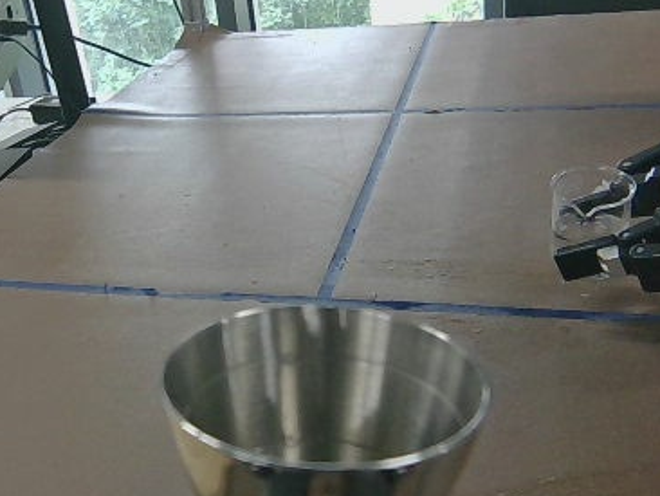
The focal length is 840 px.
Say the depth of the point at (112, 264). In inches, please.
27.1in
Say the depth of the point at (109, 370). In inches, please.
21.8in
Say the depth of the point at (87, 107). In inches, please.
45.6in
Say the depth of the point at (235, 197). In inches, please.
30.9in
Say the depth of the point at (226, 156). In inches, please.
34.7in
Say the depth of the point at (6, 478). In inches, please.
18.4in
